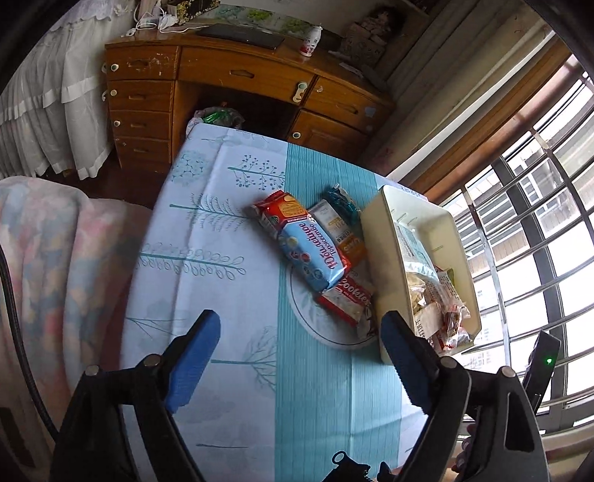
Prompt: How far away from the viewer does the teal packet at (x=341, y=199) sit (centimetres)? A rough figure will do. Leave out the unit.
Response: 44

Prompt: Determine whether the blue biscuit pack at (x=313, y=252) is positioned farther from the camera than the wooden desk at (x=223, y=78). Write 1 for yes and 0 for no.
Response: 0

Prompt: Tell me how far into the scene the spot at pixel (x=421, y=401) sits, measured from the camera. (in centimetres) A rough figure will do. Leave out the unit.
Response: 6

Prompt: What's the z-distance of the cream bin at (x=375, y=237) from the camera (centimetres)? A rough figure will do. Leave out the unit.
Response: 40

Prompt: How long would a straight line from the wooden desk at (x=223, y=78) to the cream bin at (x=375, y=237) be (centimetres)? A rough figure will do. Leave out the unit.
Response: 76

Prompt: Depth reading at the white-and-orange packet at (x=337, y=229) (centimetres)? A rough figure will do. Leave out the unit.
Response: 40

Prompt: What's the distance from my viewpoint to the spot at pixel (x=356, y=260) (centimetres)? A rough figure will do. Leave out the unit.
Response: 40

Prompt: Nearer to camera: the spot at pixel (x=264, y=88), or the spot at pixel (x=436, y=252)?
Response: spot at pixel (x=436, y=252)

